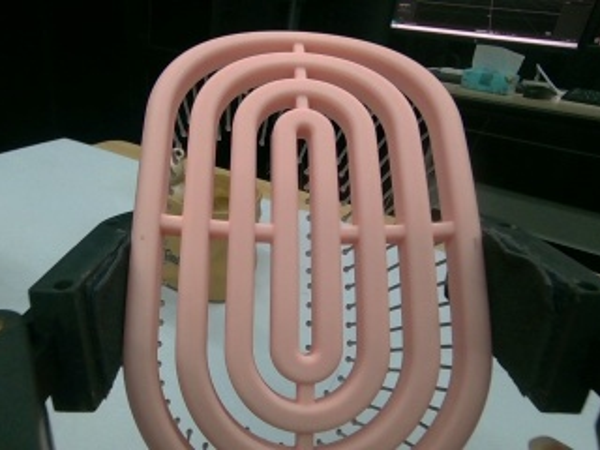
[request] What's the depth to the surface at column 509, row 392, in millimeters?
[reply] 259 mm
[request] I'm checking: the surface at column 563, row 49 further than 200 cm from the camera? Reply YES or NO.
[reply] NO
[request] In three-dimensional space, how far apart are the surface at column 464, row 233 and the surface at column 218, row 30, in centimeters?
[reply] 152.8 cm
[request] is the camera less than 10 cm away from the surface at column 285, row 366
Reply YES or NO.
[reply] YES
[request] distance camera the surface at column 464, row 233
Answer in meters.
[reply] 0.083 m
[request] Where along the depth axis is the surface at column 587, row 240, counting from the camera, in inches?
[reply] 59.1 in
